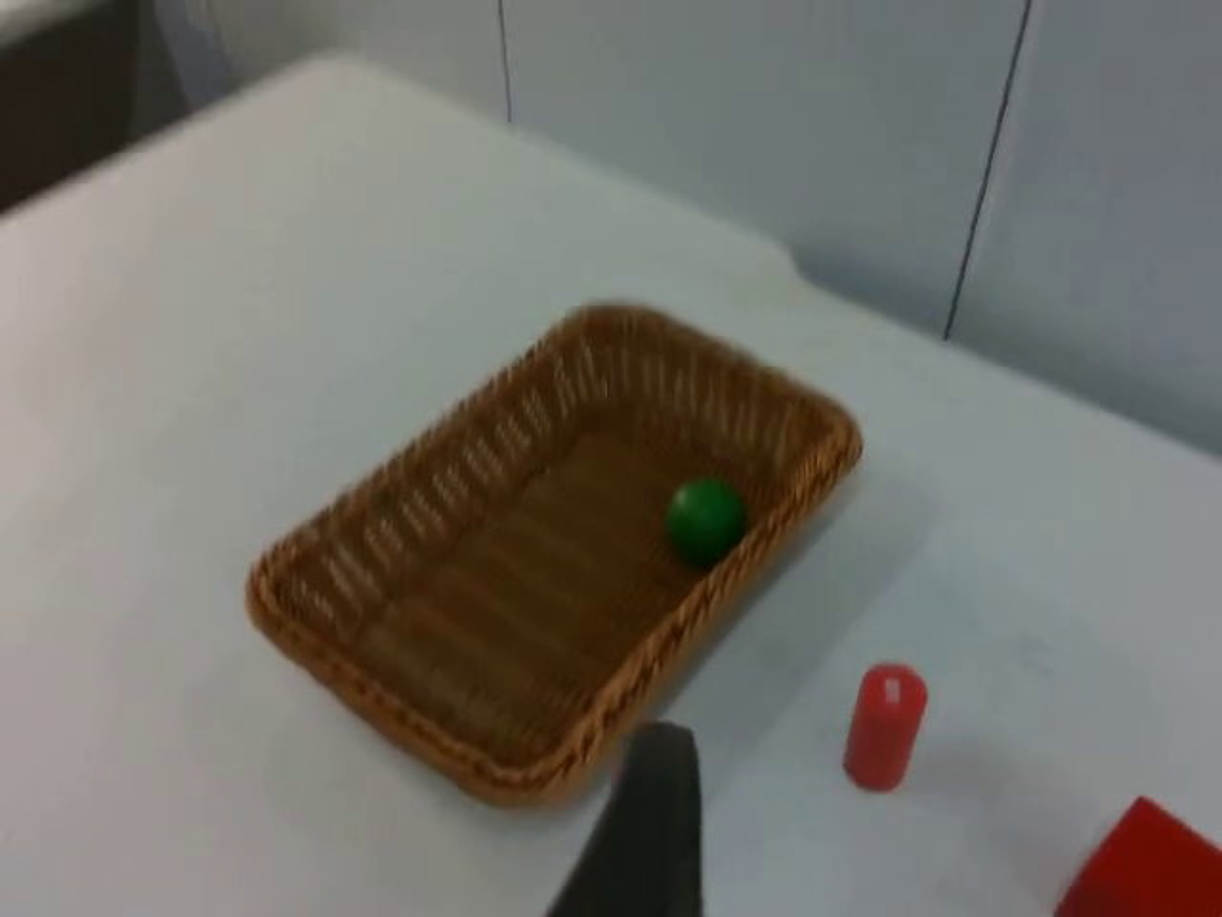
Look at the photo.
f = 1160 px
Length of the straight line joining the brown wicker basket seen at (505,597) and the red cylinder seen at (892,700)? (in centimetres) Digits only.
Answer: 21.2
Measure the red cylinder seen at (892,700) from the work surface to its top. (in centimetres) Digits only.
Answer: 6.4
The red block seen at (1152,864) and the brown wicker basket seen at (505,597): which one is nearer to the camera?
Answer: red block
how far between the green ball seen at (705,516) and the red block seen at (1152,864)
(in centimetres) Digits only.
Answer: 25.3
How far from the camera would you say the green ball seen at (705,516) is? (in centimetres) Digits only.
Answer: 60.2
